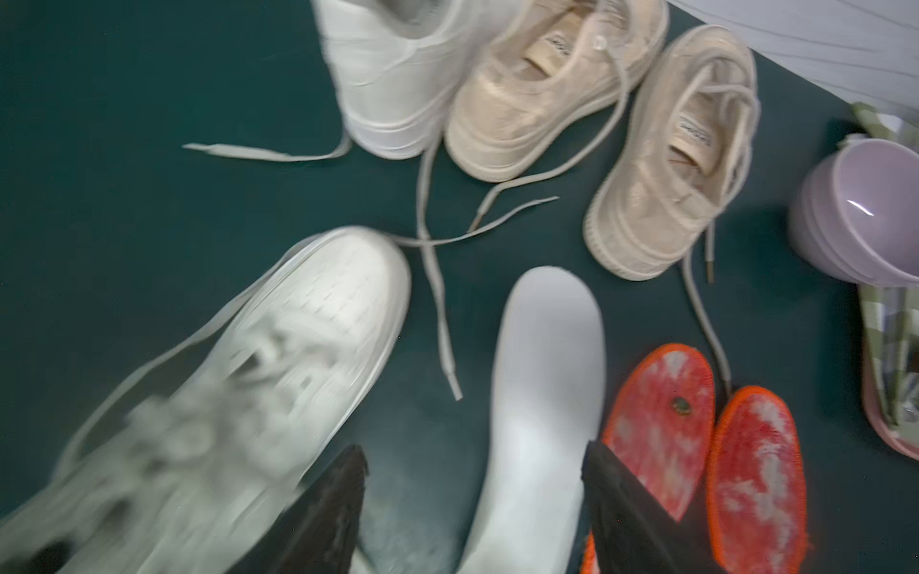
**Does the end effector have to travel left to line up with the sneaker located at <684, 100>?**
Nope.

**How far above or below the gripper's pointing line does the sneaker located at <684, 100> sit in the in-hand camera?**
Up by 9.3 centimetres.

**How far in front of the tool tip does the sneaker located at <684, 100> sit along the tool axis, ignoring sideways offset?**
Approximately 20.5 centimetres.

**After going 20 centimetres forward, am I still short of the shoe located at <550, 357>?**
Nope.

**Tell me whether the shoe located at <550, 357> is left or right of the end effector.**
Right.

